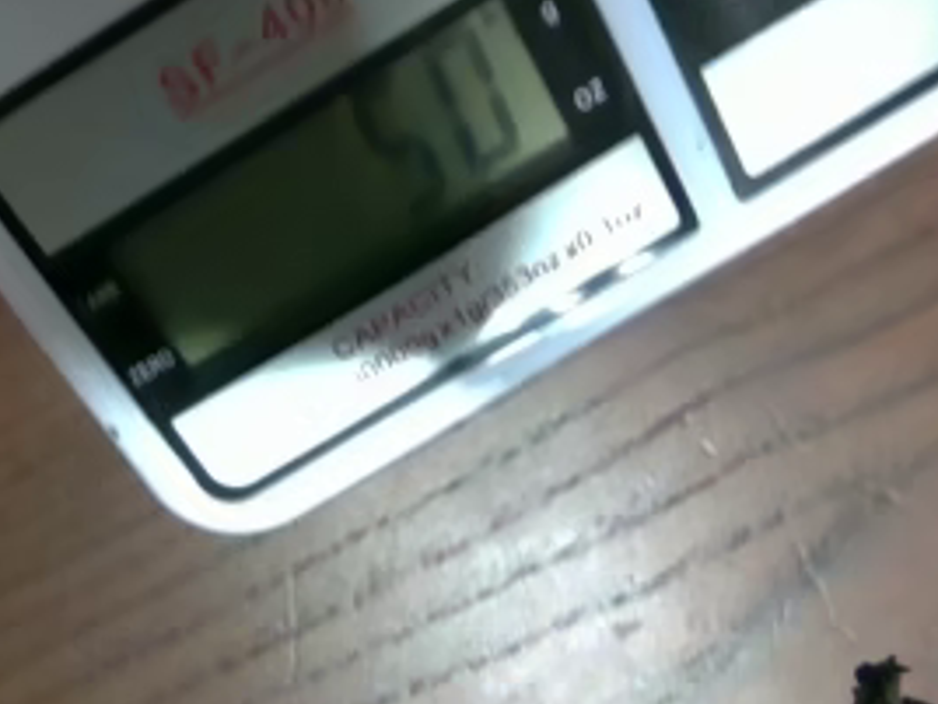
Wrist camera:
Question: Along the viewing direction, how far away is the white rounded-rectangular digital scale? Use millimetres. A rough figure will do.
Answer: 125

Question: Teleop here, how wide is the display at <386, 173> so I can set the jaws? Use millimetres. A rough figure will do.
Answer: 22

Question: Let me know the depth of the display at <386, 173>. Use millimetres. A rough figure will do.
Answer: 130

Question: length the display at <386, 173> please
Use millimetres. A rough figure will do.
Answer: 52

